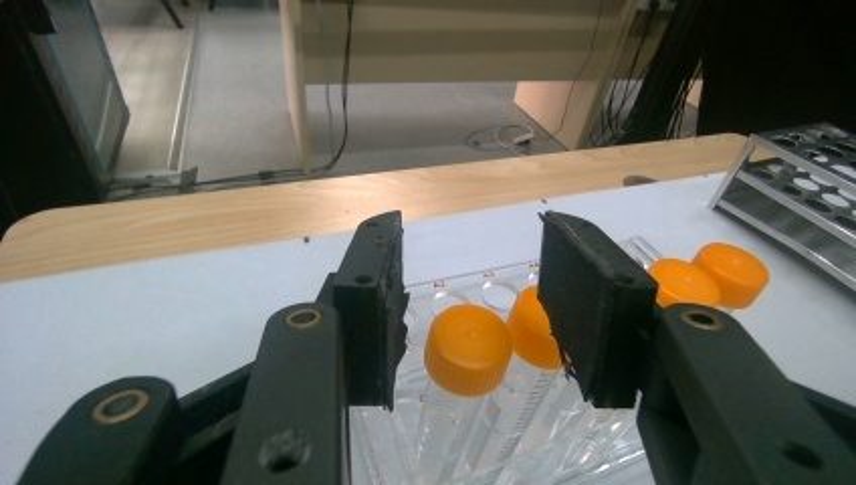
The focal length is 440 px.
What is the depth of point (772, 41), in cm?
108.4
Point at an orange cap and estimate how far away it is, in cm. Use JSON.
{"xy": [467, 346], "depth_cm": 10.5}
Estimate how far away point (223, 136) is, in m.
1.743
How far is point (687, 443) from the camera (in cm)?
6.5
